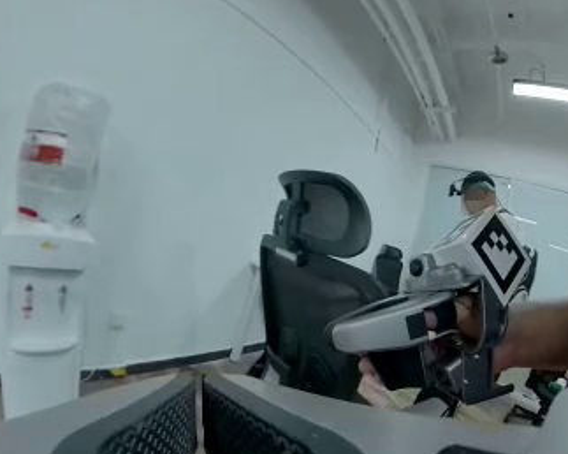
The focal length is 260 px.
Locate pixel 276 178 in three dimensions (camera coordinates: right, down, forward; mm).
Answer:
(-40, -320, 1779)

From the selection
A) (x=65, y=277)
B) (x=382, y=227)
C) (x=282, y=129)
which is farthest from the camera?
(x=382, y=227)

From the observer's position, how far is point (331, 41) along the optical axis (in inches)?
79.49

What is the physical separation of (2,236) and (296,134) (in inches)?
69.27

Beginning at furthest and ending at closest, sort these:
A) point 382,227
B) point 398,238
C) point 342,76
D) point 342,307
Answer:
1. point 398,238
2. point 382,227
3. point 342,76
4. point 342,307

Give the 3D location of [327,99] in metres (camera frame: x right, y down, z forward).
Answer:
(0.382, -1.000, 2.079)

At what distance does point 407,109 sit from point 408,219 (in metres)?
1.539

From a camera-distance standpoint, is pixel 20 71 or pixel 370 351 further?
pixel 20 71

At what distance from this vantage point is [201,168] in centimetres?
131.3

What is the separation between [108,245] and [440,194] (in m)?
4.146

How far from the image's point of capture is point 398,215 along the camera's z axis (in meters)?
3.883

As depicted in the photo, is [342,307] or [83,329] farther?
[83,329]

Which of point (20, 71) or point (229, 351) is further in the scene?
point (229, 351)

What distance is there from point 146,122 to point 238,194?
0.671 m

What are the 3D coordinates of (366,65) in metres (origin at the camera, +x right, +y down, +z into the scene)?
(0.886, -1.568, 2.517)

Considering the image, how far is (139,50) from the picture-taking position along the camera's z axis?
934 millimetres

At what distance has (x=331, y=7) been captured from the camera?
6.479 ft

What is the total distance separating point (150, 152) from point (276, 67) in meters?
1.028

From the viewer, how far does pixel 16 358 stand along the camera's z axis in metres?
0.511

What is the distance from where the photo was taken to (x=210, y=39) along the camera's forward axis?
47.18 inches

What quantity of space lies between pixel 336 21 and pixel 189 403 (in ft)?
8.936

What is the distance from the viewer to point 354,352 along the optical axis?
210 millimetres

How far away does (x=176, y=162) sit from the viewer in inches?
46.94
